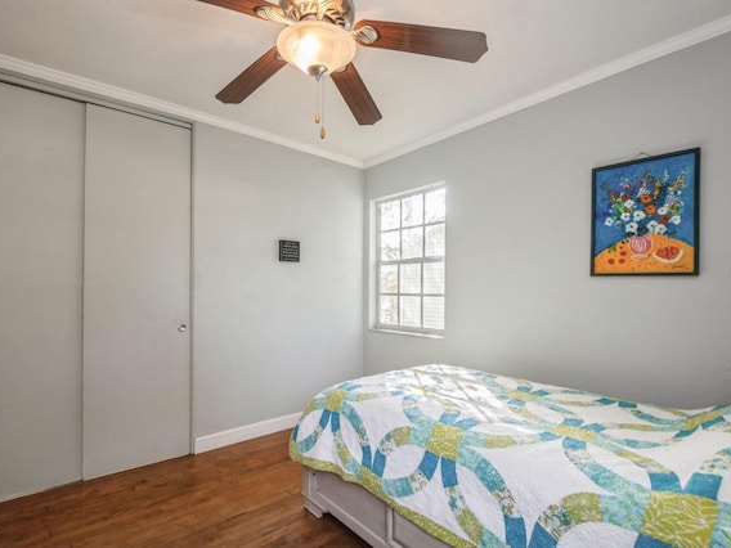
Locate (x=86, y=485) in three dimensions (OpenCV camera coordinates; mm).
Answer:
(-1765, 1340, 2414)

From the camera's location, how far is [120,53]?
7.14 feet

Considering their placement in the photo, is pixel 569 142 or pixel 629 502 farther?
pixel 569 142

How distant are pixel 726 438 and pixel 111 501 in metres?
2.95

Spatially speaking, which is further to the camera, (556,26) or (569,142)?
(569,142)

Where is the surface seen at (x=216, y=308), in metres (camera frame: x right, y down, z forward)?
(-1.17, 0.27, 3.01)

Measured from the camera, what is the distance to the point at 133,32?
2.00 metres

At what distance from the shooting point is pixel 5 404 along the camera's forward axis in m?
2.24

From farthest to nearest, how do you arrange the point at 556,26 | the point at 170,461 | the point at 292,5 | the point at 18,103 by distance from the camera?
the point at 170,461, the point at 18,103, the point at 556,26, the point at 292,5

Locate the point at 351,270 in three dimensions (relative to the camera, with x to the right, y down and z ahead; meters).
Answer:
(-0.14, -0.03, 3.92)

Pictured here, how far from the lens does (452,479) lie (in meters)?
1.45

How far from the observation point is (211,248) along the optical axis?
2984 millimetres

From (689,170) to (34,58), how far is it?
3.69m

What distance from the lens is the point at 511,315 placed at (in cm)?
277

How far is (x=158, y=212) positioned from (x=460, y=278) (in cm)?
234

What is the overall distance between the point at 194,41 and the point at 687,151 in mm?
2678

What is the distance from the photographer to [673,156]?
205 centimetres

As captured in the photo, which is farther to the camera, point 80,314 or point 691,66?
point 80,314

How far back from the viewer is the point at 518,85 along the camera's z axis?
2.50 meters

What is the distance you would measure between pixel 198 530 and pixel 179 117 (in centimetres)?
270

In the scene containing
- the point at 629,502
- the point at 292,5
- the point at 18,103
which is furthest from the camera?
the point at 18,103

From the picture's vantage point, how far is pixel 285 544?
189 centimetres

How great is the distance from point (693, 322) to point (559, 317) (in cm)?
67
